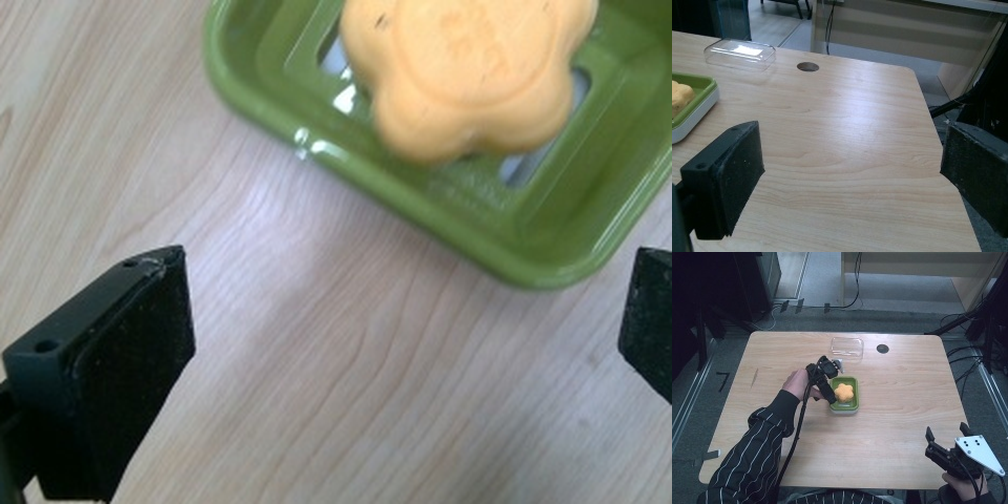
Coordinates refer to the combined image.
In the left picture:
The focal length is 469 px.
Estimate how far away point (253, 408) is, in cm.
17.6
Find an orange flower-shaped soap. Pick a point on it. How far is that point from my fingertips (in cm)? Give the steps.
Where the fingertips would meet: at (397, 289), depth ≈ 11.4 cm
Orange flower-shaped soap: at (466, 69), depth ≈ 11.0 cm
Ahead = object depth - fingertip depth = 11.0 - 11.4 = -0.4 cm
Right of the fingertips ≈ 1.6 cm
Down from the fingertips ≈ -5.2 cm
Straight-line distance = √(ahead² + right² + down²) = √((-0.4)² + 1.6² + (-5.2)²) = 5.5 cm
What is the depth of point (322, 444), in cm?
17.6
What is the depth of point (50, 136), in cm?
16.8
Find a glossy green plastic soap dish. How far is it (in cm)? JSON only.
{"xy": [645, 180], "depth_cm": 12.1}
